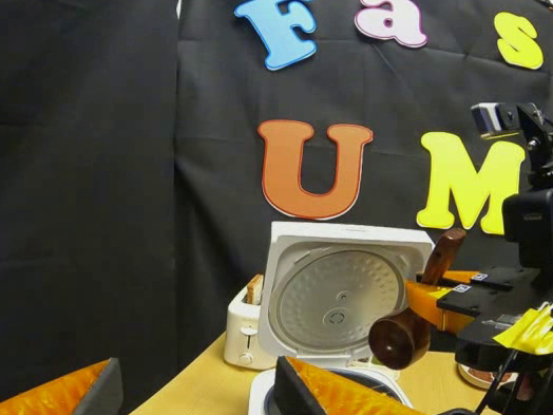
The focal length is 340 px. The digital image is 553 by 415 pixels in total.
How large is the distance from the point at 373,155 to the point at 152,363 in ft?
3.132

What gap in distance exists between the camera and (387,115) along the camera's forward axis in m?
0.870

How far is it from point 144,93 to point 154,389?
3.417ft

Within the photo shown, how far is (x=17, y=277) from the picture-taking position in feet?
1.751

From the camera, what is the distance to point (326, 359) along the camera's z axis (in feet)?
1.506

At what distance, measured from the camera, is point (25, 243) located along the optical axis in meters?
0.552

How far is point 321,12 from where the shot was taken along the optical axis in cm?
87.4

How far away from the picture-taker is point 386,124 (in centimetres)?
87.1

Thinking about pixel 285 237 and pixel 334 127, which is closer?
pixel 285 237

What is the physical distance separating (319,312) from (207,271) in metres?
0.608

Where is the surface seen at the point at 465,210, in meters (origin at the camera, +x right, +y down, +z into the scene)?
(0.533, 0.006, 0.835)

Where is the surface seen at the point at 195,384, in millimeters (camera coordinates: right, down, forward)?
(-139, 389, 554)

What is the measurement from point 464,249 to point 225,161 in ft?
2.419

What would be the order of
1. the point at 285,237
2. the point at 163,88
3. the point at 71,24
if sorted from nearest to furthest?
1. the point at 285,237
2. the point at 71,24
3. the point at 163,88

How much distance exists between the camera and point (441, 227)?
2.794 feet

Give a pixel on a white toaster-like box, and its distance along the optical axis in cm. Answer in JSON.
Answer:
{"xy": [240, 324], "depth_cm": 63.3}

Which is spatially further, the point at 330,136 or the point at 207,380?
the point at 330,136

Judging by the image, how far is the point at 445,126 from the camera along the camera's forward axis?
2.749ft

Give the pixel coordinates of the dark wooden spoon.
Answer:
(401, 339)
